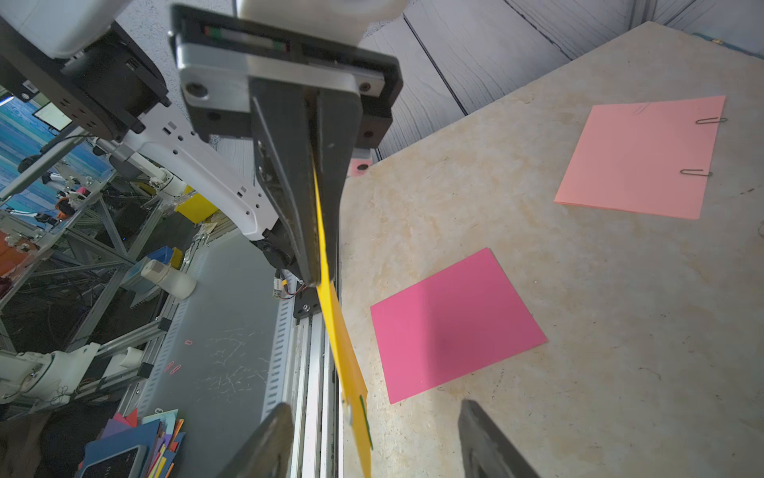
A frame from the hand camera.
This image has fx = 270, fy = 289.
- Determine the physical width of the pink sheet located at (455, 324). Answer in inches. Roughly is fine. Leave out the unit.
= 5
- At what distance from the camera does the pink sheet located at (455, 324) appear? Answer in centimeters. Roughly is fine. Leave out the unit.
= 37
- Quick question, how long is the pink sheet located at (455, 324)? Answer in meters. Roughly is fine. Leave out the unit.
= 0.21
